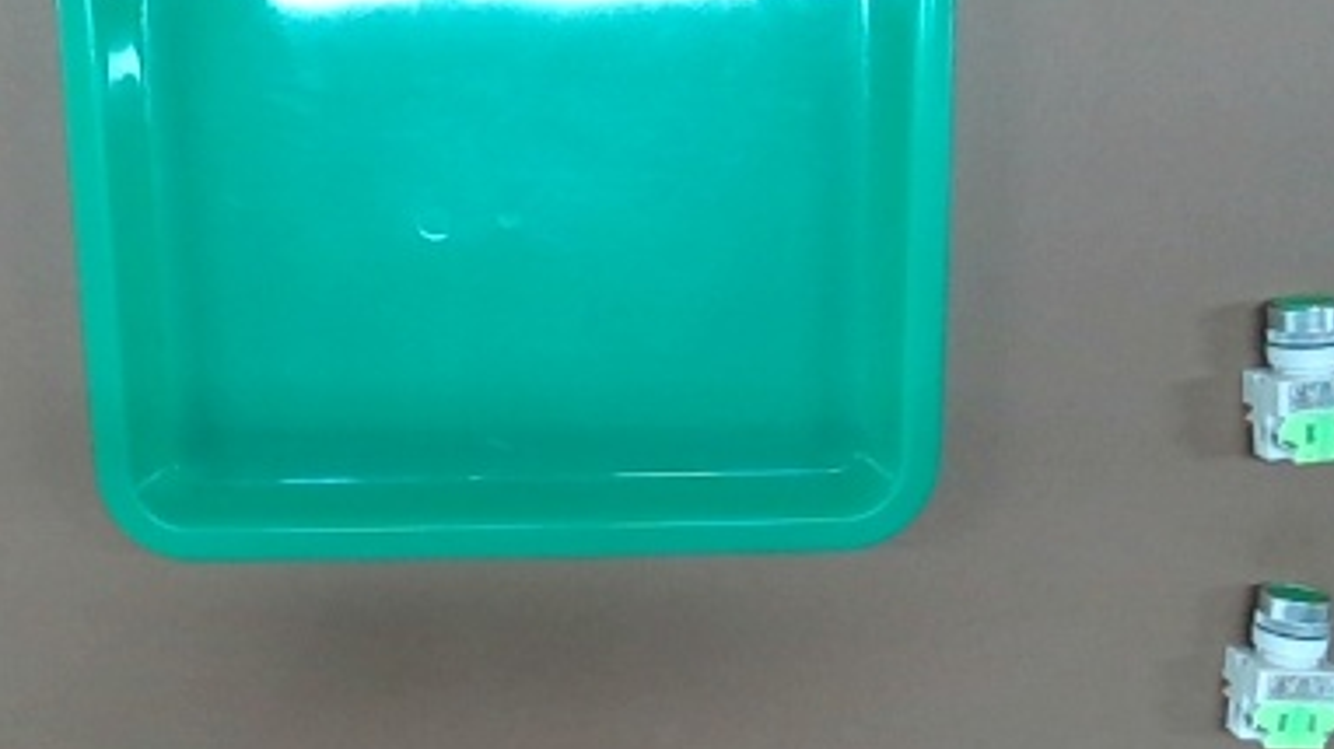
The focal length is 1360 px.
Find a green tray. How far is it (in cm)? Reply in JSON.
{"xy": [516, 204], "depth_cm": 54.1}
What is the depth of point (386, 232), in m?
0.544
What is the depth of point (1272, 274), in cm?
53.8
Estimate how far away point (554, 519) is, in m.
0.547
